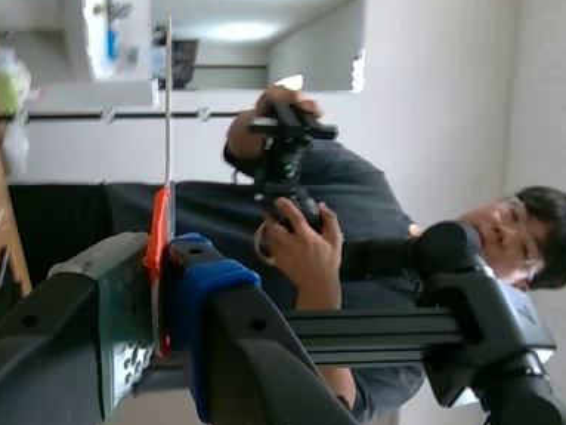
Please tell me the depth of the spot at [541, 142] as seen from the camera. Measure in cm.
255.0 centimeters
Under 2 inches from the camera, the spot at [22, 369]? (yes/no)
no
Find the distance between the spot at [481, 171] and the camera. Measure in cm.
279.5 centimeters
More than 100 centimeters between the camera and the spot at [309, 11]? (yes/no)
yes
